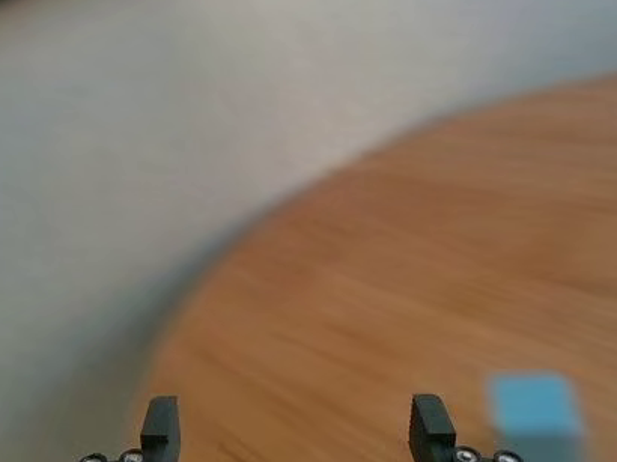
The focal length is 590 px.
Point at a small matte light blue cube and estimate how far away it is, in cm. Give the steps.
Position in the image: (537, 420)
Edge pixels: (496, 428), (581, 423)
Span in pixels = √((581 − 496)² + (428 − 423)²) = 85 px
True span ≈ 3.2 cm
Distance = focal length × true span ÷ span in pixels = 590 × 3.2 ÷ 85 = 22.2 cm
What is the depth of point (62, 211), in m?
0.47
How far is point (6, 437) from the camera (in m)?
0.53
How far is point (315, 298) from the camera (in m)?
0.41
